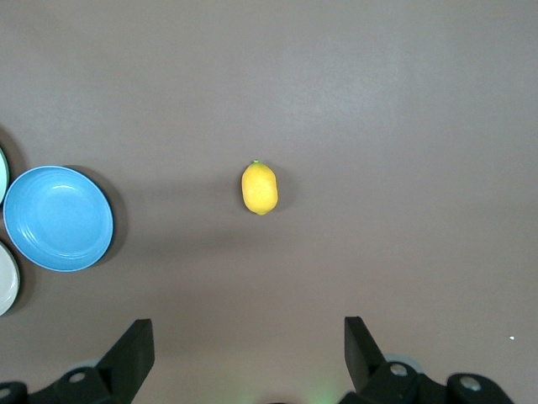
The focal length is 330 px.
Laying a cloth over one half of the frame, left or right, which half leaves the blue plate at [56, 212] uncovered? right
Which one could be packed into the other's tight-fitting case, the lemon or the blue plate at [56, 212]? the lemon
Does dragging the blue plate at [56, 212] rightward take it away from the middle of the image? no
